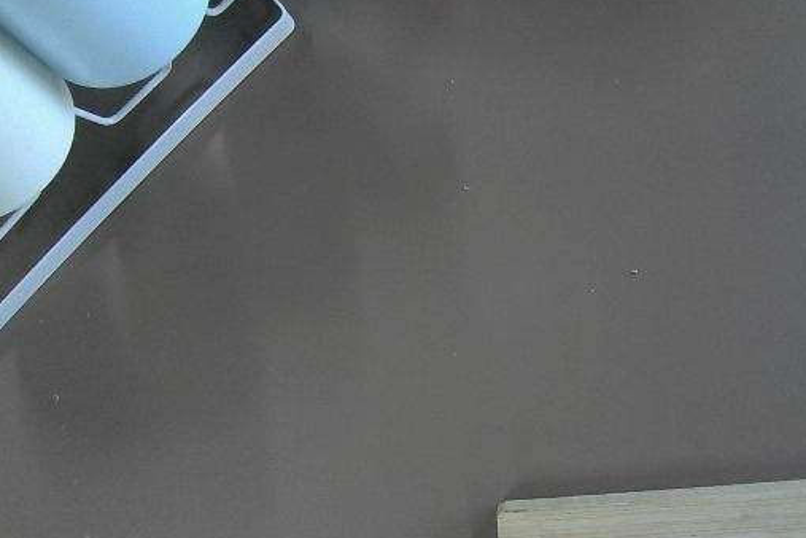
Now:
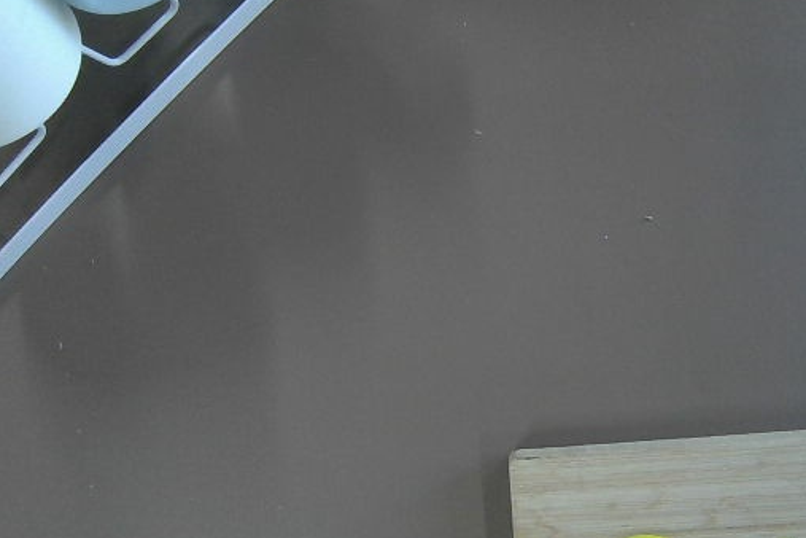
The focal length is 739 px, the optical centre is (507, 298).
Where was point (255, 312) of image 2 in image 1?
[247, 365]
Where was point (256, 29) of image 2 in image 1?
[249, 86]
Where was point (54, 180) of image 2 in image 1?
[51, 236]
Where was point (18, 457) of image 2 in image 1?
[15, 508]
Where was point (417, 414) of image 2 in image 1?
[407, 465]
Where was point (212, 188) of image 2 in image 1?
[205, 243]
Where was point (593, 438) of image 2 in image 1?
[581, 489]
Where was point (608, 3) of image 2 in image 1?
[593, 60]
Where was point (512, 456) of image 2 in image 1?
[500, 508]
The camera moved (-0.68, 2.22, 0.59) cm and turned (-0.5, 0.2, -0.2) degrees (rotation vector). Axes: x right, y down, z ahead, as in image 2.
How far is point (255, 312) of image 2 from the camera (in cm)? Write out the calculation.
Match in image 1: (247, 365)
Lens distortion: small
With the camera's turn undone = (247, 365) rotated by (0.5, -0.2, 0.2) degrees = (244, 358)
Shift in y = 358 - 312 = 46 px
Pixels from centre = 358 - 298 = 60 px
Depth = (focal length * move down - pixels from centre * move ahead) / shift = (739 * 2.22 - 60 * 0.59) / 46 = (1640.58 - 35.4) / 46 = 1605.18 / 46 = 34.9 cm
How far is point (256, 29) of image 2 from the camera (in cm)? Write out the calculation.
Match in image 1: (249, 86)
Lens distortion: small
With the camera's turn undone = (249, 86) rotated by (0.5, -0.2, 0.2) degrees = (246, 78)
Shift in y = 78 - 29 = 49 px
Pixels from centre = 78 - 298 = -220 px
Depth = (focal length * move down - pixels from centre * move ahead) / shift = (739 * 2.22 - (-220) * 0.59) / 49 = (1640.58 - (-129.8)) / 49 = 1770.38 / 49 = 36.1 cm
